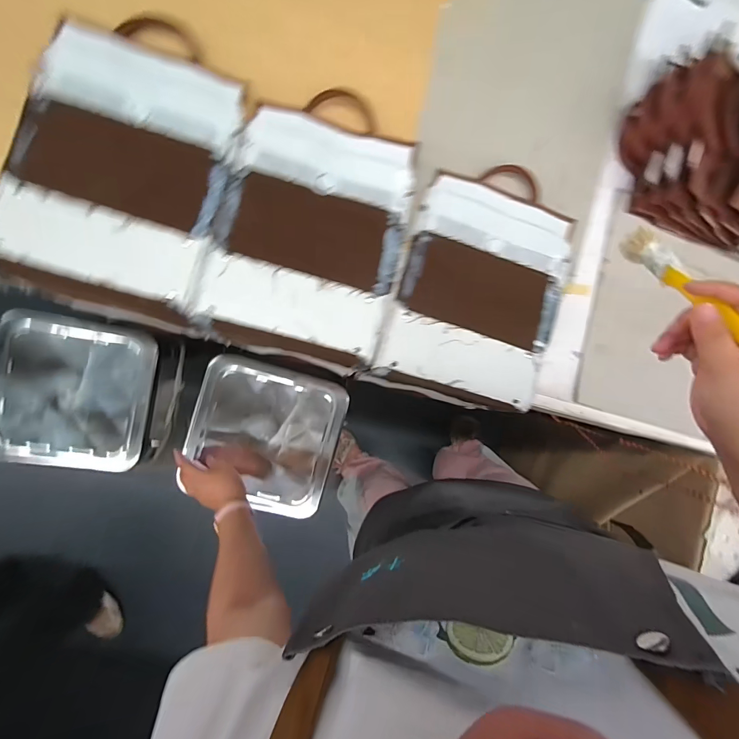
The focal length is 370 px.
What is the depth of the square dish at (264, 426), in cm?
75.2
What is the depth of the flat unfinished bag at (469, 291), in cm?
56.2
